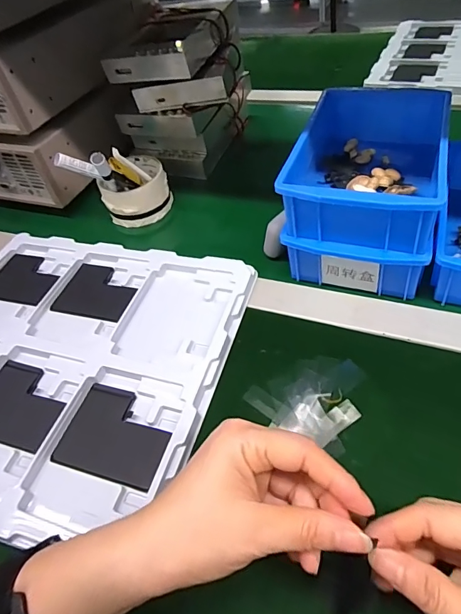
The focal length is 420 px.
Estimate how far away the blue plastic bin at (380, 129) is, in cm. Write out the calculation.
Opposite edges: (274, 181), (446, 181)
True size ≈ 17.0 cm
Size in the image = 446 - 274 = 172 px
Distance from the camera = focal length · true size / size in the image = 420 · 17.0 / 172 = 41.5 cm
